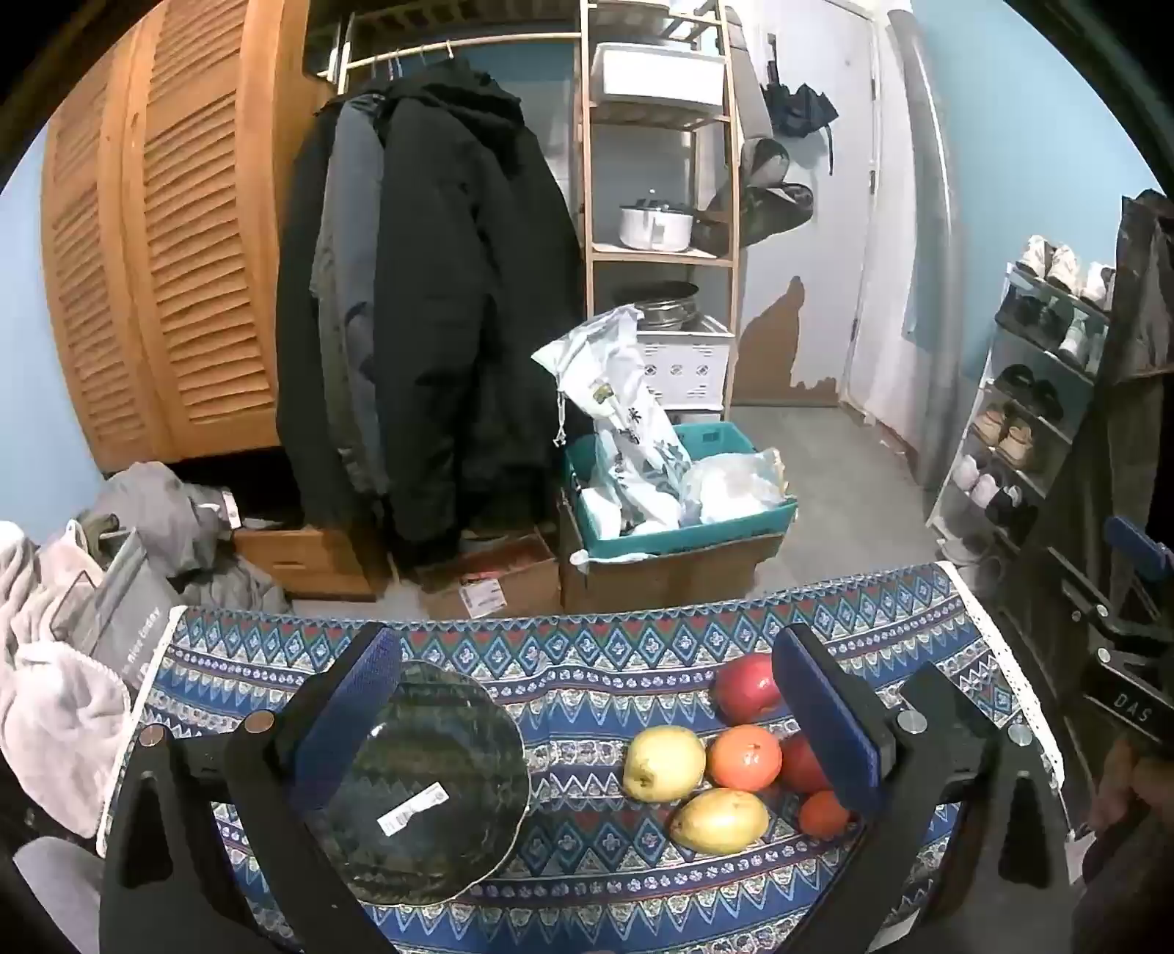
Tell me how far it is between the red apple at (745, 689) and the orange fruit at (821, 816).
About 5.7 in.
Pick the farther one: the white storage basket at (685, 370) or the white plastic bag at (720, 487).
The white storage basket is the more distant one.
